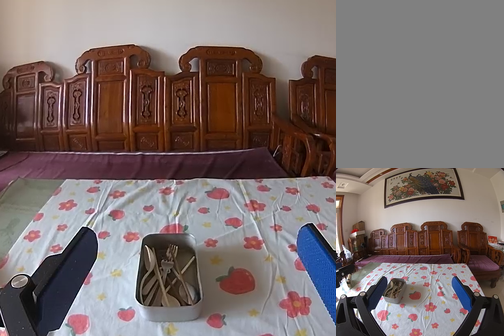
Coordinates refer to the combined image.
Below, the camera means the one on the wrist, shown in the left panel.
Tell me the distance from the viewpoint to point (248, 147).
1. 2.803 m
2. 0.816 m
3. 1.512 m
3
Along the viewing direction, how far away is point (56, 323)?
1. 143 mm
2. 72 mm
2
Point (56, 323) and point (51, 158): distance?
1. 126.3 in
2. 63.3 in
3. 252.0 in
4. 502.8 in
2
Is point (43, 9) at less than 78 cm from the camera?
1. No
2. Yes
1
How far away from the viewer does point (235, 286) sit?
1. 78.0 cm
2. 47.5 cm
2
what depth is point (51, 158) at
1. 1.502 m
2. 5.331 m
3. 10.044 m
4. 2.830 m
1
